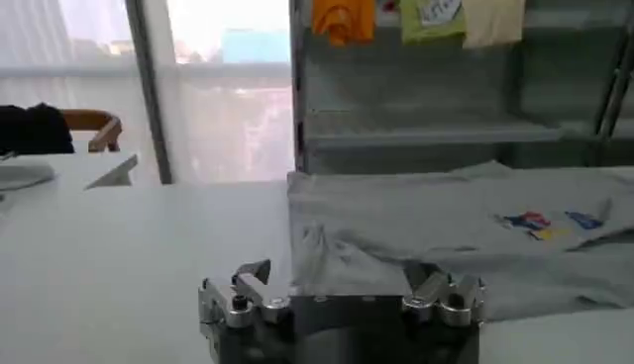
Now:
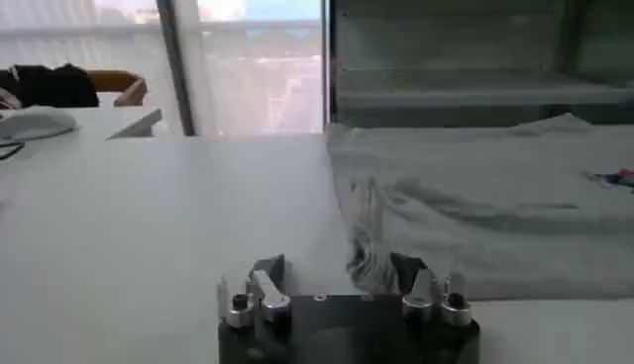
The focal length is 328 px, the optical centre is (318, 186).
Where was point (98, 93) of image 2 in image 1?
[71, 131]
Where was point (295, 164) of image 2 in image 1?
[258, 212]
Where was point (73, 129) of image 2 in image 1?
[51, 178]
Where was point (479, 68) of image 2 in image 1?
[437, 108]
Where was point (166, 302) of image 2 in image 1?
[141, 343]
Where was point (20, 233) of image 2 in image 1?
[5, 286]
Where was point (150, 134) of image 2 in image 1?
[127, 181]
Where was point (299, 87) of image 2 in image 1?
[272, 124]
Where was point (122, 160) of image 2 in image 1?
[100, 210]
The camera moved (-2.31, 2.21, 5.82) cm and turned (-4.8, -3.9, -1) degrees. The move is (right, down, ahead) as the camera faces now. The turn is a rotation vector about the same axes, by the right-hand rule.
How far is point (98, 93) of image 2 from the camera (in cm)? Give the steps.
Same point in image 1: (71, 131)
Lens distortion: small
Without the rotation = (71, 131) rotated by (4.8, 3.9, 1) degrees = (102, 102)
Disparity in y = 102 - 93 = 9 px, too small to triangulate
Depth by eye ≈ 147.6 cm
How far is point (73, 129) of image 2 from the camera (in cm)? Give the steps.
Same point in image 1: (51, 178)
Lens distortion: small
Without the rotation = (51, 178) rotated by (4.8, 3.9, 1) degrees = (85, 147)
Disparity in y = 147 - 129 = 18 px
Pixels from centre = 147 - 186 = -39 px
Depth = (focal length * move down - pixels from centre * move ahead) / disparity = (328 * 2.21 - (-39) * 5.82) / 18 = (724.88 - (-226.98)) / 18 = 951.86 / 18 = 52.9 cm
